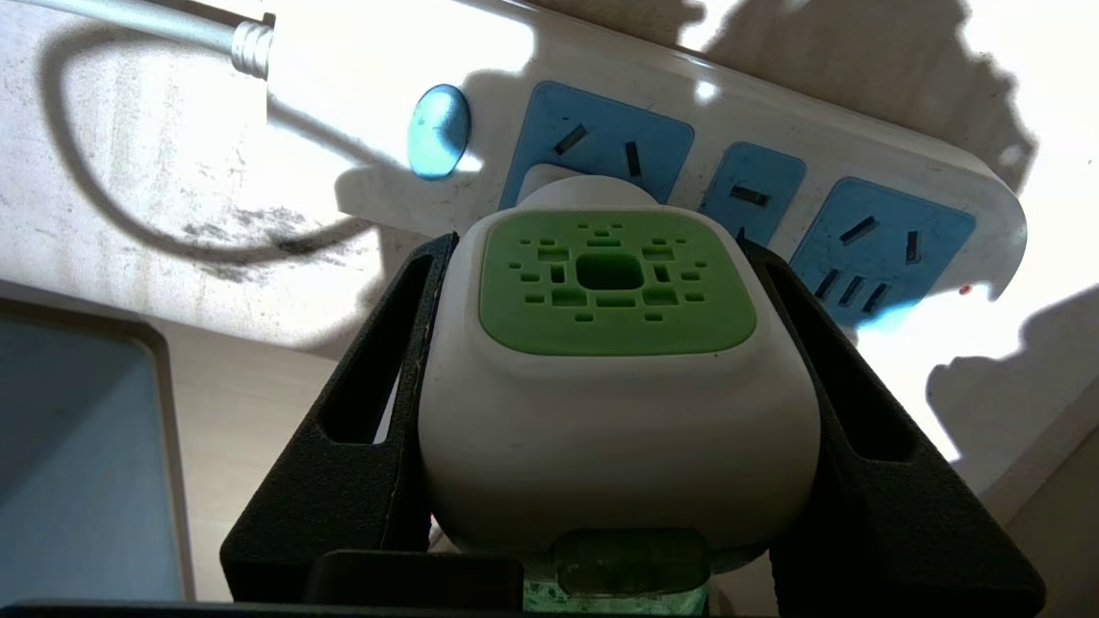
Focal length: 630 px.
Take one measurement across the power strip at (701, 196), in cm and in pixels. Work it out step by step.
Physical span ~ 16.4 cm
Edge pixels: (272, 48), (960, 286)
Apparent span = sqrt((960 - 272)**2 + (286 - 48)**2) = 728 px
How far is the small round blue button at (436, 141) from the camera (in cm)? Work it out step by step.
Physical span ~ 2.1 cm
Edge pixels: (427, 179), (450, 86)
Apparent span = sqrt((450 - 427)**2 + (179 - 86)**2) = 96 px
Depth = focal length * physical span / apparent span = 630 * 2.1 / 96 = 13.8 cm
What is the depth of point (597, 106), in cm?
12.5
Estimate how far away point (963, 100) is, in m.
0.146
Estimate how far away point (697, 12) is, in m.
0.137
